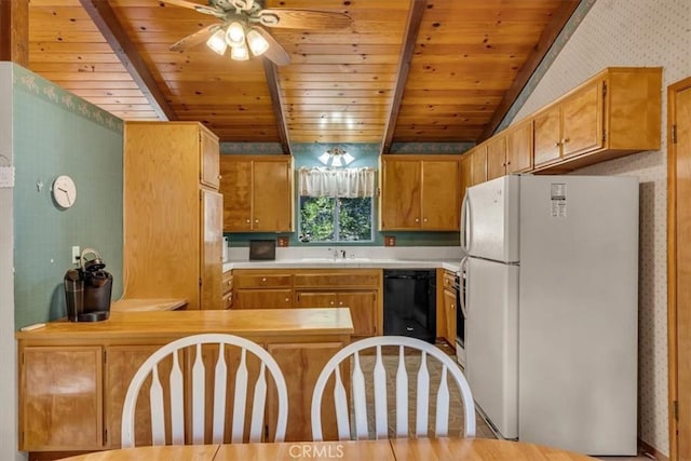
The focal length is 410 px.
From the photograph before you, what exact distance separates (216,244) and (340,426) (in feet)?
8.10

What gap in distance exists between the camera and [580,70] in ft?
10.2

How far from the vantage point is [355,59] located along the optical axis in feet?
12.5

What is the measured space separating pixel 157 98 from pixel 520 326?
388cm

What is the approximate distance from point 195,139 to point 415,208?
2710 mm

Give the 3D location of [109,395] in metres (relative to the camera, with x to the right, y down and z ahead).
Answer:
(-1.17, 0.82, 2.05)

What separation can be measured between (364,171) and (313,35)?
192cm

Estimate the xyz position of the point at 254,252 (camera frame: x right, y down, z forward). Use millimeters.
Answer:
(-1120, 265, 5062)

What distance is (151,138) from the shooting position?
10.0 feet

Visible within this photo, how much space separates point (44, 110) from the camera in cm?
223

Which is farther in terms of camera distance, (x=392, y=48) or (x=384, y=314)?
(x=384, y=314)

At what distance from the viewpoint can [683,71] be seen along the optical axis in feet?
7.04

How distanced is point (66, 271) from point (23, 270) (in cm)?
36

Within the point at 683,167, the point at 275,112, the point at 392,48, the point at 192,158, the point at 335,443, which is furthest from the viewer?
the point at 275,112

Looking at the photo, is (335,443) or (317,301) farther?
(317,301)

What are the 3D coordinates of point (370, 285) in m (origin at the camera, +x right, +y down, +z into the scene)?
(0.28, 0.60, 4.50)

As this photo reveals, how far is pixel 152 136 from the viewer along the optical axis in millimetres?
3053

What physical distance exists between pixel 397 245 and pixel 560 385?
300 centimetres

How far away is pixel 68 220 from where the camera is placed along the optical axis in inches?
96.2

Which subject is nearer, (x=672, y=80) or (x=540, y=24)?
(x=672, y=80)

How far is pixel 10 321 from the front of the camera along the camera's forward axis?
2008 mm

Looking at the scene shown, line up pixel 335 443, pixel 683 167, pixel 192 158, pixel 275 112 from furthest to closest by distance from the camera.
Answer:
pixel 275 112 > pixel 192 158 > pixel 683 167 > pixel 335 443

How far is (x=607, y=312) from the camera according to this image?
2.35 meters
